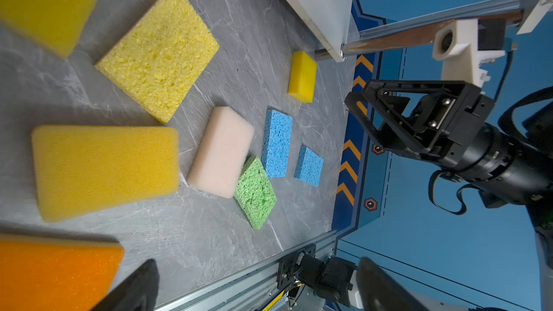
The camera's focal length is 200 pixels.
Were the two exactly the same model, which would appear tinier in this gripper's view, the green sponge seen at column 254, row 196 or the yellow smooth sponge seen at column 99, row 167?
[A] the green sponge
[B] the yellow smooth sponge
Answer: A
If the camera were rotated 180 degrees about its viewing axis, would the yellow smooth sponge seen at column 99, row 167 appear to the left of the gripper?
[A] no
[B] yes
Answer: A
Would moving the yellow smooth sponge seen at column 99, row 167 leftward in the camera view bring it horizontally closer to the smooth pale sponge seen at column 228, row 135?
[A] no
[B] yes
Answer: A
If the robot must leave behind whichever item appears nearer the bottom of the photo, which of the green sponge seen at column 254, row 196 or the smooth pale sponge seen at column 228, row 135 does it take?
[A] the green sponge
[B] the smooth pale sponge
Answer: B
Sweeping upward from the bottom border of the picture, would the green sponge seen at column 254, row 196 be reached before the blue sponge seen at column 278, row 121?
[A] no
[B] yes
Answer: B
